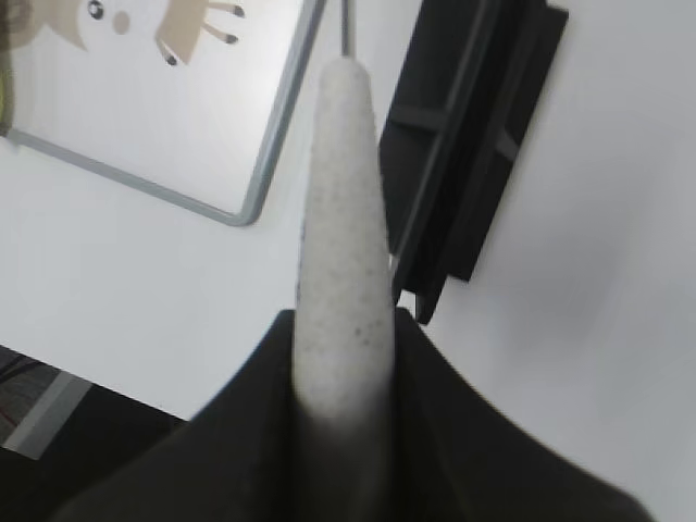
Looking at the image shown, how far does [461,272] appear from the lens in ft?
1.090

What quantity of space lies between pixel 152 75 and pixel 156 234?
0.100 metres

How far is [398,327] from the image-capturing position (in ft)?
0.349

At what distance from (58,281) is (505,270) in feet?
0.985

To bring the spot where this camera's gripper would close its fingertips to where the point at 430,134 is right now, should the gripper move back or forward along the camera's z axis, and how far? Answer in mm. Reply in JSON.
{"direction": "forward", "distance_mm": 105}

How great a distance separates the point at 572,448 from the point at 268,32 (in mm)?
323

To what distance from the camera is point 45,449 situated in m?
0.640

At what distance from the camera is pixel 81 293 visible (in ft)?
1.215

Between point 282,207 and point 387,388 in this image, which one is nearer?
point 387,388

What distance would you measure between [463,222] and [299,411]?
0.455 ft

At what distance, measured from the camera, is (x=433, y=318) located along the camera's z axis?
0.344 meters

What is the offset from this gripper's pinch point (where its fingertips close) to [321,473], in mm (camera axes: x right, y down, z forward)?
(-3, 11, -36)

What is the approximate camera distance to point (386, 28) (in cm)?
30.9

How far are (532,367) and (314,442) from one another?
0.288 metres

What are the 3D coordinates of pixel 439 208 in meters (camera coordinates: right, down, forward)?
(0.035, -0.013, 0.210)

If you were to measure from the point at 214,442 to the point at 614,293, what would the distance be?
12.31 inches

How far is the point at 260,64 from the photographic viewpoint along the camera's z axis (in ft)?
1.037

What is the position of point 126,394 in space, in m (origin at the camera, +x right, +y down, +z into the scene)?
(-0.159, 0.109, 0.383)

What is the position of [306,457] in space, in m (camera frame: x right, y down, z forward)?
(-0.007, 0.035, 0.086)

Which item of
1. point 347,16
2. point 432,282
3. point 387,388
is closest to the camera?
point 387,388

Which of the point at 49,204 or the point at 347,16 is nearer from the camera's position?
the point at 347,16

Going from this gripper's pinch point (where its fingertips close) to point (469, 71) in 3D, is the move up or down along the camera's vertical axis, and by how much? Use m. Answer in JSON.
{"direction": "up", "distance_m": 0.087}

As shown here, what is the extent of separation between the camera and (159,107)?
0.330 meters

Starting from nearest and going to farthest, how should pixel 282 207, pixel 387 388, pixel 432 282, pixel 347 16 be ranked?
pixel 387 388, pixel 432 282, pixel 347 16, pixel 282 207

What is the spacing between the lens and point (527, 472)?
6.4cm

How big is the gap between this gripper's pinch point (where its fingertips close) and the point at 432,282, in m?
0.101
